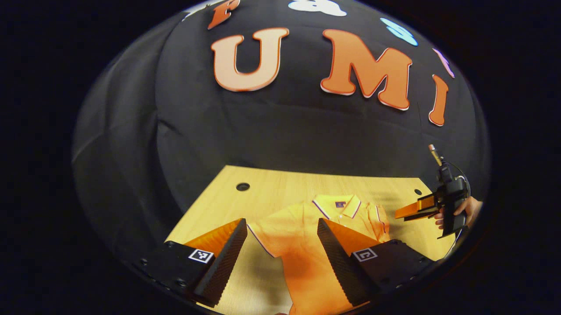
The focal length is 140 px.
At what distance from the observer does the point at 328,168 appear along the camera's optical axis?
0.622m

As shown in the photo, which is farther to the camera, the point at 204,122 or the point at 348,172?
the point at 348,172

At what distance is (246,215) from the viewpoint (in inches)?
15.93

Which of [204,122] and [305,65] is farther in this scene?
[204,122]

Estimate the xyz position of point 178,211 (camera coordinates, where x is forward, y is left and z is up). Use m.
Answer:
(0.590, 0.580, -0.325)

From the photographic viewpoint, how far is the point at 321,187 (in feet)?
1.785

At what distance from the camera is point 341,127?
1.591 ft

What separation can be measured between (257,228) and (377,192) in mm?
505

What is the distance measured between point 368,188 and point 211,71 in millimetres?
852

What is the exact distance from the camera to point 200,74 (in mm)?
386

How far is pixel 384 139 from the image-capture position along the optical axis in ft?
1.563

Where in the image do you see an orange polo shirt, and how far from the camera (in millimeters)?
(297, 236), 335 millimeters

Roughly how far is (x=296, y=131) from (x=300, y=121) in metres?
0.049

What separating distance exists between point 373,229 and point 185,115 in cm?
85.5

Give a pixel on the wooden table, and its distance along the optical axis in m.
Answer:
[271, 192], 0.516 m

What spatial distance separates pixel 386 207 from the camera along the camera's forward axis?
1.320 ft

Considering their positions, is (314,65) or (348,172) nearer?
(314,65)

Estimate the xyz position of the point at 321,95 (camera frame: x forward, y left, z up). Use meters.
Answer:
(0.420, -0.138, 0.259)

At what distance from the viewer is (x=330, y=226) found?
4.90 inches
